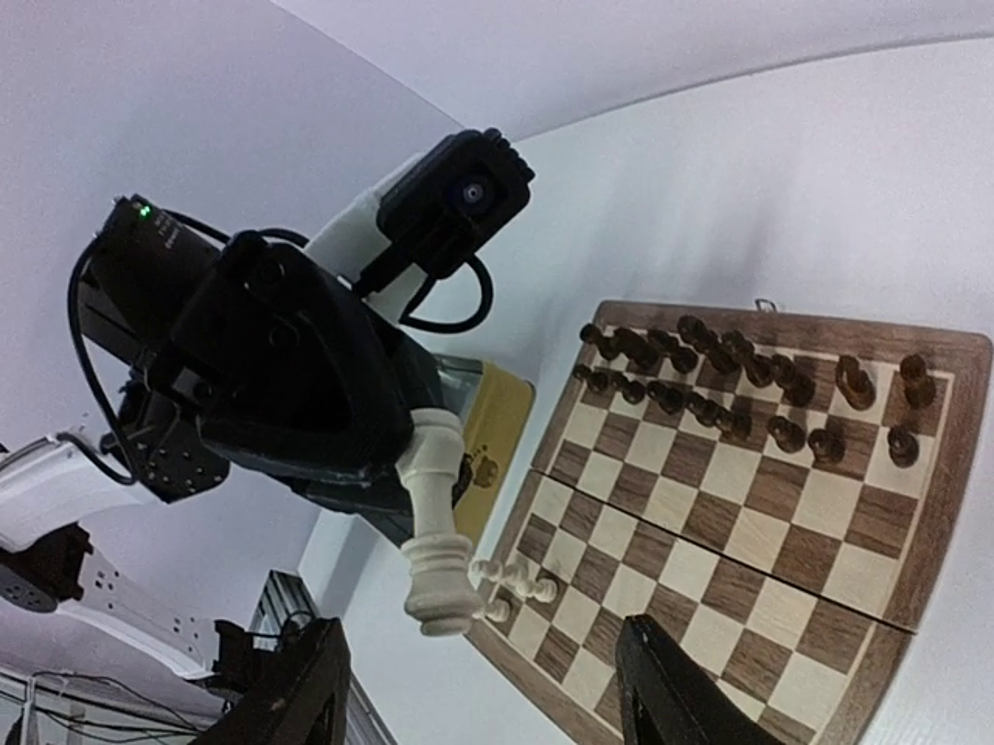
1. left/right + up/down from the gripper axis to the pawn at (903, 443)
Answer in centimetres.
right: 19.3, down: 2.6
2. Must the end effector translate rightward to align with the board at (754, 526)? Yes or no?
yes
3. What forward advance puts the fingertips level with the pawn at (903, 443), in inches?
3.7
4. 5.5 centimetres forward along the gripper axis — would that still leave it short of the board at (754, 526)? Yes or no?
yes
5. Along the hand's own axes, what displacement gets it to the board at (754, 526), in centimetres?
right: 14.2, down: 9.4, forward: 12.4
